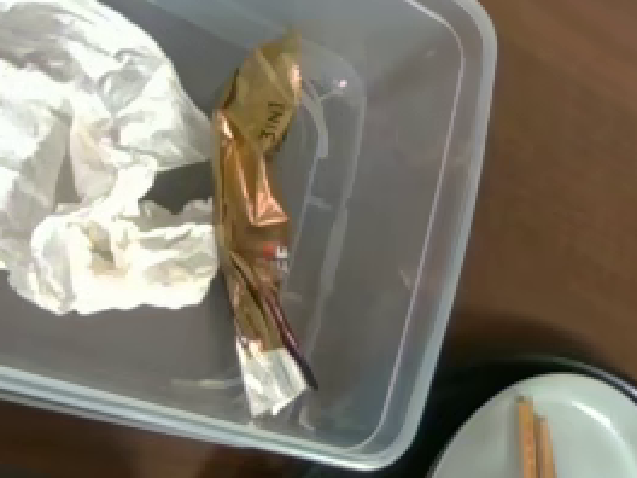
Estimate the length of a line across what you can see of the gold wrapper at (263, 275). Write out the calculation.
Real size ≈ 15.1 cm
Edges: (253, 51), (270, 410)
Apparent size = √((270 - 253)² + (410 - 51)²) = 359 px
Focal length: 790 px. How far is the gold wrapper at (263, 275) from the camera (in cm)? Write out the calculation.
Distance from the camera = focal length × real size / apparent size = 790 × 15.1 / 359 = 33.2 cm
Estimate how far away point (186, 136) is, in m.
0.335
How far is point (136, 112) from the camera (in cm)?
32.6
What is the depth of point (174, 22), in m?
0.351
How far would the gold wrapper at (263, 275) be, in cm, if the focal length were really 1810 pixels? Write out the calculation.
Distance from the camera = focal length × real size / apparent size = 1810 × 15.1 / 359 = 76.1 cm
